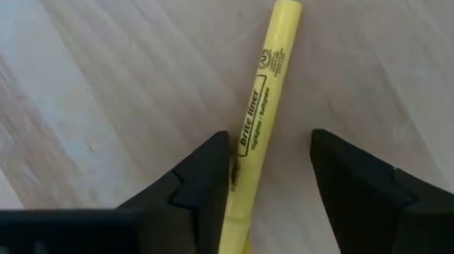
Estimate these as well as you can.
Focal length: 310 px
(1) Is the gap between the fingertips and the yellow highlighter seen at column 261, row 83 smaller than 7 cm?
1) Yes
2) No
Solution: 1
